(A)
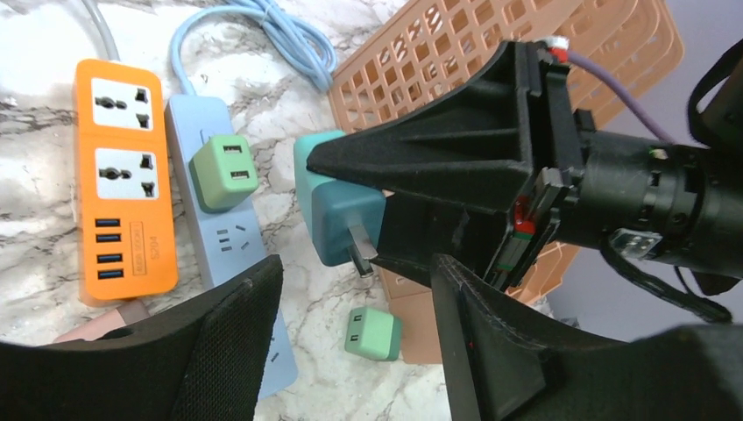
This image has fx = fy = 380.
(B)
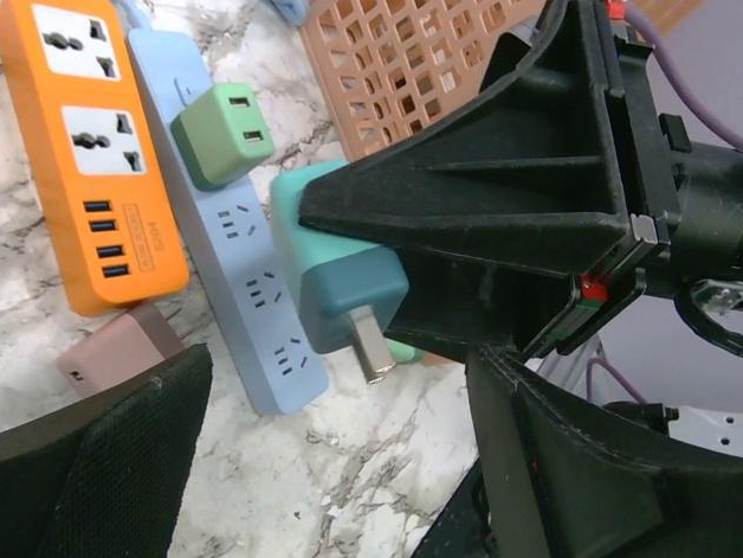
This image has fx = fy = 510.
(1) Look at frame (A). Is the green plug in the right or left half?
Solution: left
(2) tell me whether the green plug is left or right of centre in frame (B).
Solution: left
